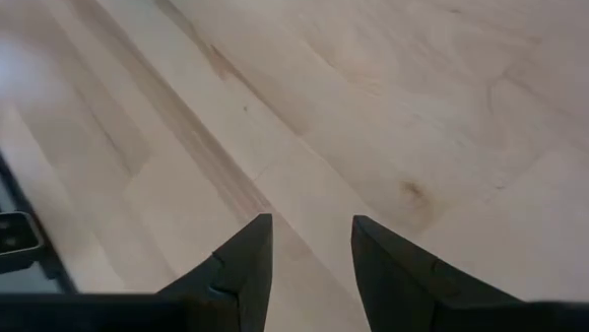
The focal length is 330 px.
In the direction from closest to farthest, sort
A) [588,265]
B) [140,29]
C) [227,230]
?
[588,265], [227,230], [140,29]

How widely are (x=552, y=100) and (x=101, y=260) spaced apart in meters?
0.333

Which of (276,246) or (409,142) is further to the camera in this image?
(276,246)

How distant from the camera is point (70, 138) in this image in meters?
0.290

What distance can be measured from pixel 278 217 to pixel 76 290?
0.653 ft

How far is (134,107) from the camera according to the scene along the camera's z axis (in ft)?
0.881

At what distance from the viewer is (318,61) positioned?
8.69 inches

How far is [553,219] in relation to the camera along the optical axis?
173 millimetres

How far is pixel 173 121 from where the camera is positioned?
255mm

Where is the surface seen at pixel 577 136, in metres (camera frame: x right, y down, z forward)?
(0.145, -0.015, 0.173)

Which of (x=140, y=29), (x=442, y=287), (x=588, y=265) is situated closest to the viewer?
(x=442, y=287)

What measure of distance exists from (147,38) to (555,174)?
298mm

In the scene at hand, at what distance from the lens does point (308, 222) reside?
0.214 meters

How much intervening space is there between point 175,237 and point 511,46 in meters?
0.250

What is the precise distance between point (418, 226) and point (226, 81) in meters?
0.165

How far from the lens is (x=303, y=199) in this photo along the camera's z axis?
0.216 metres

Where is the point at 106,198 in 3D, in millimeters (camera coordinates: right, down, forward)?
(-160, 28, 270)

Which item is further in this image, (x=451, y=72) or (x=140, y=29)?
(x=140, y=29)

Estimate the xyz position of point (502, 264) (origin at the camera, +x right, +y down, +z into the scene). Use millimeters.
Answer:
(111, 53, 178)

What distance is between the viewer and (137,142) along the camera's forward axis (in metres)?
0.265

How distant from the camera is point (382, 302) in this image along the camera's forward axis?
81mm

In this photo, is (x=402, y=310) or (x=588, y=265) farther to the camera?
(x=588, y=265)

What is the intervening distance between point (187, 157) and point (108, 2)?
0.558 feet
